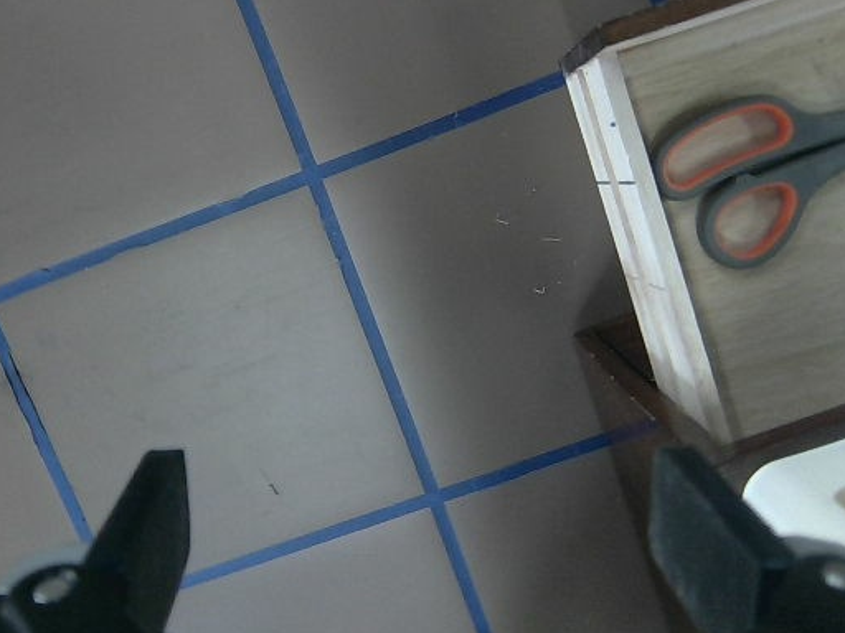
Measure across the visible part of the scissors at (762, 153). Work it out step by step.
Actual size ≈ 6.3 cm
Endpoints: (716, 107), (808, 199)
Size in pixels = sqrt((808 - 716)^2 + (199 - 107)^2) = 130 px
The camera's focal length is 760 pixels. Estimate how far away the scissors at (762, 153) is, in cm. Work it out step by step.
Depth = focal length * actual size / size in pixels = 760 * 6.3 / 130 = 36.8 cm
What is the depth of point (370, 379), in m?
0.518
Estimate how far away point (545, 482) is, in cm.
52.0
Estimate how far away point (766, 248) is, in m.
0.370
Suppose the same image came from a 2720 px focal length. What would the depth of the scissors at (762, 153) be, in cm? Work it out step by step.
Depth = focal length * actual size / size in pixels = 2720 * 6.3 / 130 = 131.8 cm
